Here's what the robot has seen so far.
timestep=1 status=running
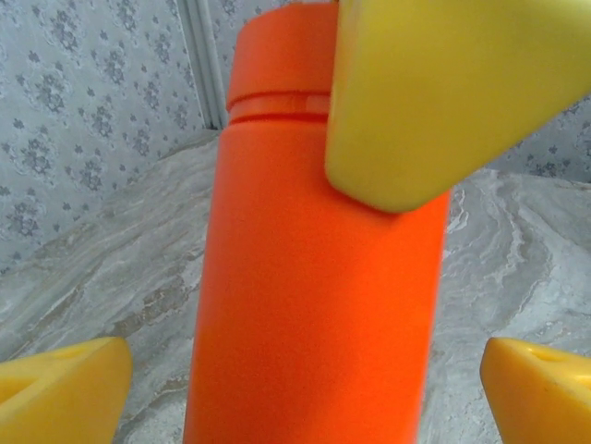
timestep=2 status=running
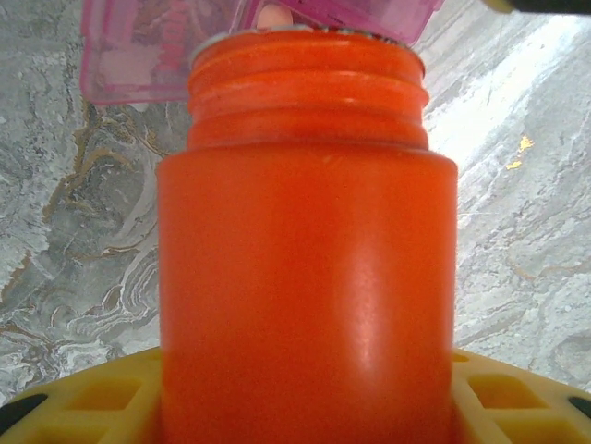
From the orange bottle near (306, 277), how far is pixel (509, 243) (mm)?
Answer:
118 mm
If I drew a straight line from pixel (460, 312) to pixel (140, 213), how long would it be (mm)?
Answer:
136 mm
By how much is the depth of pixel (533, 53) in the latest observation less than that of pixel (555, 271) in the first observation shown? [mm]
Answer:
303 mm
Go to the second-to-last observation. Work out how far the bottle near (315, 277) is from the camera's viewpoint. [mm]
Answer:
64 mm
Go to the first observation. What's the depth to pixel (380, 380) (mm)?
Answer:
68 mm
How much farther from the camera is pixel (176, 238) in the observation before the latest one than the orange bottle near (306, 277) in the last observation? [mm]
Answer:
439 mm
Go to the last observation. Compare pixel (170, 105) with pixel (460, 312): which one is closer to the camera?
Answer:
pixel (170, 105)
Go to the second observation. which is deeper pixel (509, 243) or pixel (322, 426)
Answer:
pixel (509, 243)
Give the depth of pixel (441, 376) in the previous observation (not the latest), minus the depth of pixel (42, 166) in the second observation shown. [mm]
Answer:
197 mm
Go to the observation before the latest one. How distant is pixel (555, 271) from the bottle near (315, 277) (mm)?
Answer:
451 mm
